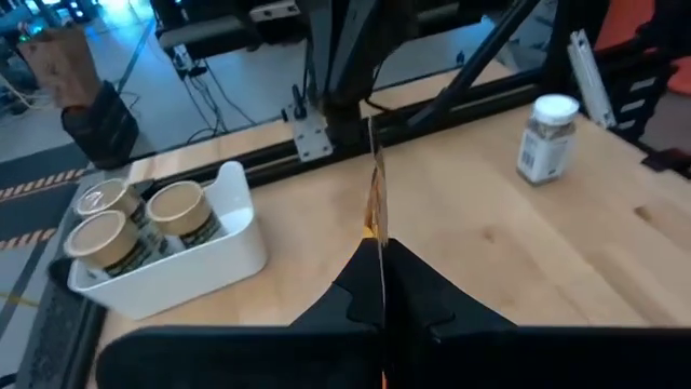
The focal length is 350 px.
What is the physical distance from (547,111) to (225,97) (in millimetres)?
2575

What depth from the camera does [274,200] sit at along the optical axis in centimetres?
51.8

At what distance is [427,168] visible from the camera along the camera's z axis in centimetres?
51.3

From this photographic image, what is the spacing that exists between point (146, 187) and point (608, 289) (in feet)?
2.04

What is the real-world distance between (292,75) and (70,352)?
261.8 cm

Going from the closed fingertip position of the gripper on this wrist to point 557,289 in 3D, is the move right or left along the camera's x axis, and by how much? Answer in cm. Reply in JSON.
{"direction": "right", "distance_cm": 20.2}

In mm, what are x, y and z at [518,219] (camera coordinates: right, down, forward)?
(206, 26, 421)

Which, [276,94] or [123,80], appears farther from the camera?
[123,80]

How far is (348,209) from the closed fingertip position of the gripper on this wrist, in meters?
0.37

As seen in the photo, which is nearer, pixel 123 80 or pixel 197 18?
pixel 197 18

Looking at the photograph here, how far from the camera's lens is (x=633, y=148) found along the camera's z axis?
47.5 centimetres

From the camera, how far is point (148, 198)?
0.54 m

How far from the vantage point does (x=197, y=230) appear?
37.0 cm

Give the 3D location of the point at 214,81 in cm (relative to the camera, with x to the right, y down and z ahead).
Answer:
(-110.2, -95.9, 286.7)

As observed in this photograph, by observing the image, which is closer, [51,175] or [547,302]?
[547,302]

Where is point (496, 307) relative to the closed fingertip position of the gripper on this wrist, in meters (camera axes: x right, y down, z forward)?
(0.138, 0.090, 0.239)

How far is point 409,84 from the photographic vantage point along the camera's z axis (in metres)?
0.70

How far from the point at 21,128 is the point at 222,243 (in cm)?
359.8

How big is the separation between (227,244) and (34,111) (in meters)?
3.83

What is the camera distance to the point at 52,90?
1.98m

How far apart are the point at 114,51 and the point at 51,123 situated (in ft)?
4.90

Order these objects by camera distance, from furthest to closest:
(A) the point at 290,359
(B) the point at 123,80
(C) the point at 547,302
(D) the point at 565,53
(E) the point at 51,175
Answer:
(B) the point at 123,80 → (E) the point at 51,175 → (D) the point at 565,53 → (C) the point at 547,302 → (A) the point at 290,359

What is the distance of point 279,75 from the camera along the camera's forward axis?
2.77 metres

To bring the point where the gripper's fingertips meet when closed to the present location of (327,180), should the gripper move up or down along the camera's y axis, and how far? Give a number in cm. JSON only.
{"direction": "up", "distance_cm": 4.5}

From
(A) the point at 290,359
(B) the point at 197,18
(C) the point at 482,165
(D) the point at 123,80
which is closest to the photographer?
(A) the point at 290,359

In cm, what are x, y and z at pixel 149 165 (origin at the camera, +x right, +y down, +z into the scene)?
(-36.2, -5.9, 63.3)

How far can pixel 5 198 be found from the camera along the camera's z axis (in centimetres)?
212.6
